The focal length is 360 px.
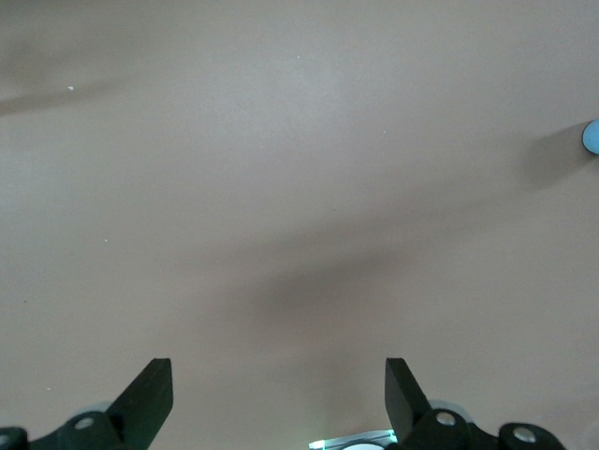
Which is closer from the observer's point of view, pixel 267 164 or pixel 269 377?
pixel 267 164

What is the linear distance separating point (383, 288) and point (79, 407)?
618mm

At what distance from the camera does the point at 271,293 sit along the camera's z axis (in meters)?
0.632

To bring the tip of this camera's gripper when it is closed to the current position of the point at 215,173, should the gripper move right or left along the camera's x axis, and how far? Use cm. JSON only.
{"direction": "left", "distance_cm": 13.0}

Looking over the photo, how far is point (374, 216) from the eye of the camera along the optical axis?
60.0 cm

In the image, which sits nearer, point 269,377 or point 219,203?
point 219,203

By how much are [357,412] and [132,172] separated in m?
0.589

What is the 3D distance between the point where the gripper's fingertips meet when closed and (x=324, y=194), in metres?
0.448

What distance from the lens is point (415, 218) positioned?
23.65 inches

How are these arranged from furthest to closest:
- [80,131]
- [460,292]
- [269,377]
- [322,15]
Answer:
[269,377] > [460,292] > [80,131] > [322,15]

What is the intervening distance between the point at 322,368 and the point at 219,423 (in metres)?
0.230

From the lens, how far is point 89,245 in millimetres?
616

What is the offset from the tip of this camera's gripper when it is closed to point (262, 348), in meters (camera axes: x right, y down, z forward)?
(-0.062, 0.153, 0.491)

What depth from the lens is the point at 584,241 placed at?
0.606m

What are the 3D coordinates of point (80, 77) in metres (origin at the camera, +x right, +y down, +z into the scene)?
(-0.344, -0.234, 0.556)

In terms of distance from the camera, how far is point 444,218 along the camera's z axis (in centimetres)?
60.0

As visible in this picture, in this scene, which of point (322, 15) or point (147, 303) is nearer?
point (322, 15)

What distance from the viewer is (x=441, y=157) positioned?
0.579 metres

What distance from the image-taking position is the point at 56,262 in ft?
2.046

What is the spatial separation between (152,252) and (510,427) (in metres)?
0.607

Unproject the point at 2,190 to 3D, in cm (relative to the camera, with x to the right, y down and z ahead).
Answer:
(-49.7, -6.3, 59.6)

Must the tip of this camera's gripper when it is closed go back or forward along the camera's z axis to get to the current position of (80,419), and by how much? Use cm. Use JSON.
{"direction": "back", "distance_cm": 5.9}

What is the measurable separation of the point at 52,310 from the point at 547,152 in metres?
0.884

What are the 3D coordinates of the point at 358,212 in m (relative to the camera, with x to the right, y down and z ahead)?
(0.093, -0.028, 0.599)

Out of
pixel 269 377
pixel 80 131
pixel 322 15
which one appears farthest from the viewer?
pixel 269 377

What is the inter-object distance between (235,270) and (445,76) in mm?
457

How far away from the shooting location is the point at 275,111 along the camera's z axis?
0.566 m
